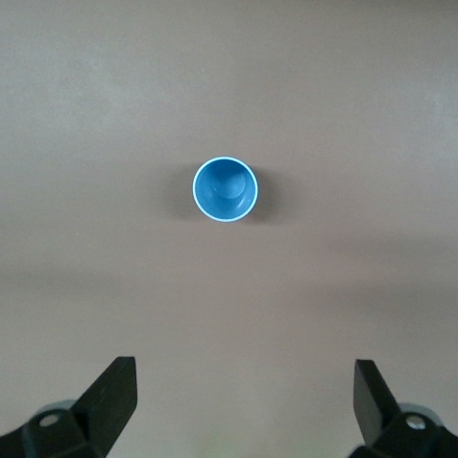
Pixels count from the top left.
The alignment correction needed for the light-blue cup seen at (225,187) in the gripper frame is 0.056 m left and 0.080 m up.
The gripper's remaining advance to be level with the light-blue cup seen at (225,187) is 0.399 m.
